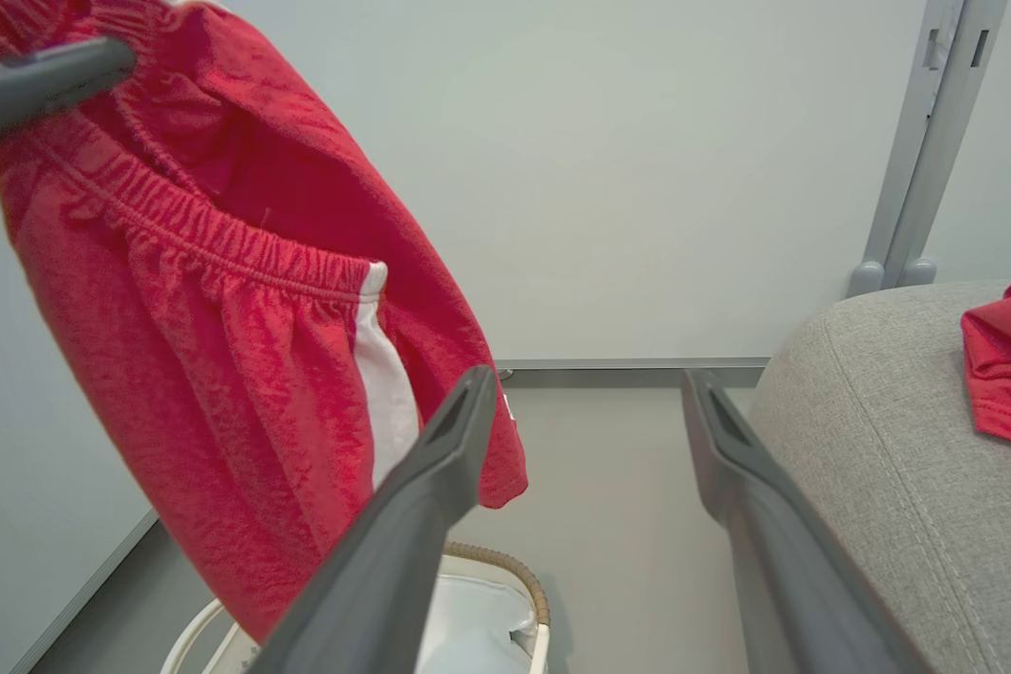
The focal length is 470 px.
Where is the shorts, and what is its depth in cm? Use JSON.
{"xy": [219, 362], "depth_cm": 15.5}
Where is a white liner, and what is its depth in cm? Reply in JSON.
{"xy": [482, 635], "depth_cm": 44.8}
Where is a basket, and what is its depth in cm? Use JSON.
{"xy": [525, 582], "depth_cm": 40.5}
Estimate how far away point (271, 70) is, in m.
0.161
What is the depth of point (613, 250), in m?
0.643
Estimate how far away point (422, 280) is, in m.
0.183
